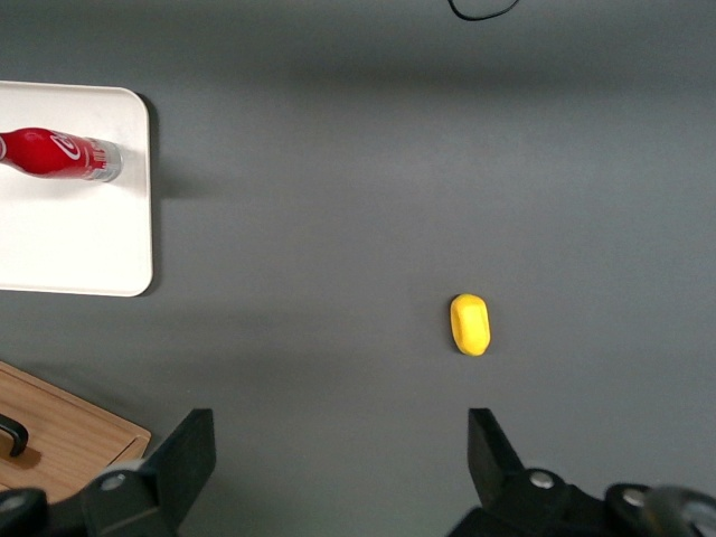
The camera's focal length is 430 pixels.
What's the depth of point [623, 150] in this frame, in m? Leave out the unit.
0.551

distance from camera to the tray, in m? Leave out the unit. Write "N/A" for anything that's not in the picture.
0.569

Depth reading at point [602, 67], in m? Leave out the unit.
0.535

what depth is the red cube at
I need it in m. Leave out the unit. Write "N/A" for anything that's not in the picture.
N/A

